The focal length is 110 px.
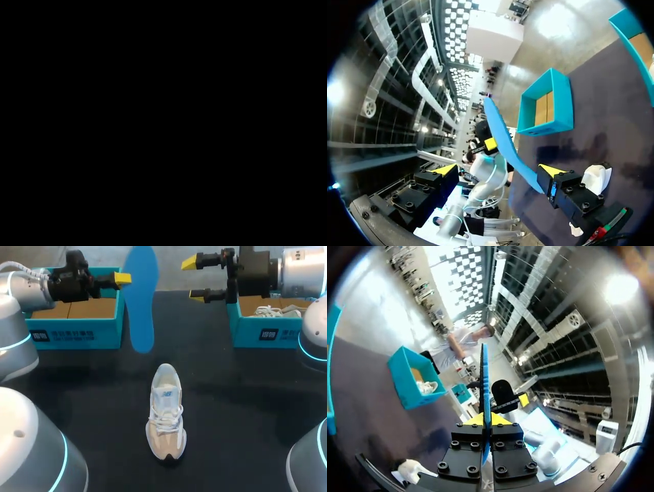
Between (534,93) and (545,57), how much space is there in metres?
2.253

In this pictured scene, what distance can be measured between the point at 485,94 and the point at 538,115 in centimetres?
717.0

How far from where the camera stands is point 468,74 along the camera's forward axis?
773.1cm

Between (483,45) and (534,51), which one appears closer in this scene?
(534,51)

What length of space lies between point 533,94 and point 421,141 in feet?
25.363

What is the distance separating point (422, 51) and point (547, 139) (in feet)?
25.305

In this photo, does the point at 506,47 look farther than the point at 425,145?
No

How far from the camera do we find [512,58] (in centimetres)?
544.0

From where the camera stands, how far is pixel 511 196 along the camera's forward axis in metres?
0.828

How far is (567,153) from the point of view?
414 mm

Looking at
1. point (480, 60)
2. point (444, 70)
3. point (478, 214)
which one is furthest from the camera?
point (444, 70)

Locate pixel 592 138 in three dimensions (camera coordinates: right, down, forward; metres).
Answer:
(0.393, 0.059, 0.292)

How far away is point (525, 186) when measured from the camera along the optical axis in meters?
0.671

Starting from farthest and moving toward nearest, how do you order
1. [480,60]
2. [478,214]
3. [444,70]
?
1. [444,70]
2. [480,60]
3. [478,214]

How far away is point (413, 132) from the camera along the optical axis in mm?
5866

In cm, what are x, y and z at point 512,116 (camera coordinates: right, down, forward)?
(75.5, -21.6, 370.4)

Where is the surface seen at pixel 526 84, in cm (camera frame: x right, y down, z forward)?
(106.4, -116.1, 306.4)

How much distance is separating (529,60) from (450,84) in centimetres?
679.3

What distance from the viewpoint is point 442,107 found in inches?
321.77

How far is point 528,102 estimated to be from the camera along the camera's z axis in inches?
30.98

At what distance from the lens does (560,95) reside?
16.72 inches

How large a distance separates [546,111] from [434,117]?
860.4 cm

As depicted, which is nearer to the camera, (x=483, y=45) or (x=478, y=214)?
(x=478, y=214)
